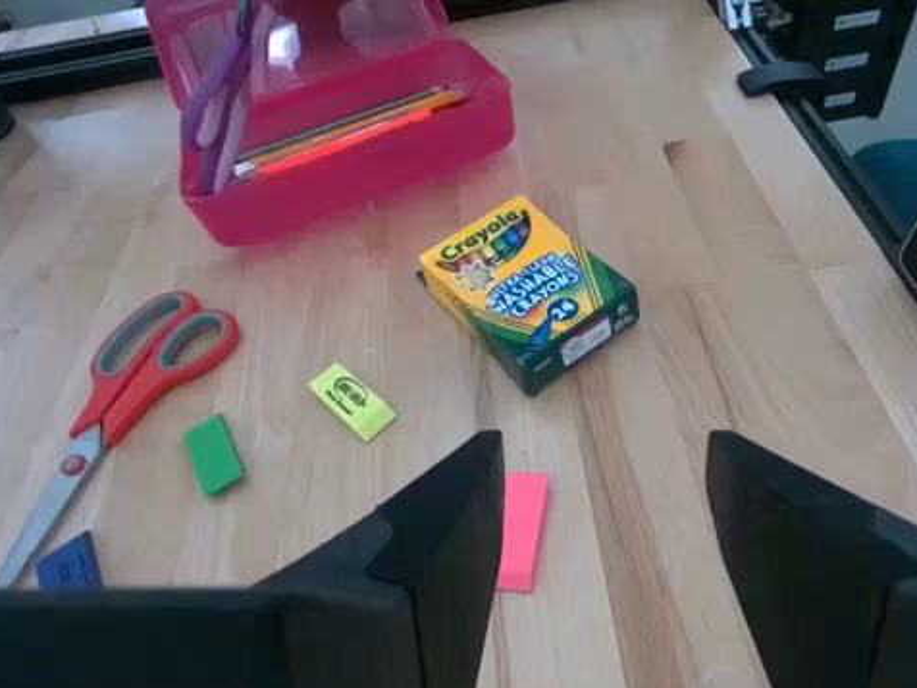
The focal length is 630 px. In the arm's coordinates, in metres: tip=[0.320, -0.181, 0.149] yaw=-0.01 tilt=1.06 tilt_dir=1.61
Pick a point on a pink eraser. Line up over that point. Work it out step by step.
Pink eraser: at (523, 530)
Where the gripper would land: (615, 678)
Gap right in the image ≈ -0.036 m
Gap up in the image ≈ 0.055 m
Image right, in the arm's axes = (cos(yaw), sin(yaw)) = (cos(-0.01), sin(-0.01)) = (1.000, -0.010)
Image up, in the arm's axes = (-sin(yaw), cos(yaw)) = (0.010, 1.000)
Move = gap right * image right + gap up * image up = -0.036 * (1.000, -0.010) + 0.055 * (0.010, 1.000) = (-0.035, 0.055) m
New position = tip + move = (0.320, -0.181) + (-0.035, 0.055) = (0.285, -0.126) m
Distance to move = sqrt((-0.035)^2 + 0.055^2) = 0.065 m
Lined up already (within 0.02 m)? 0.065 >= 0.02, so no
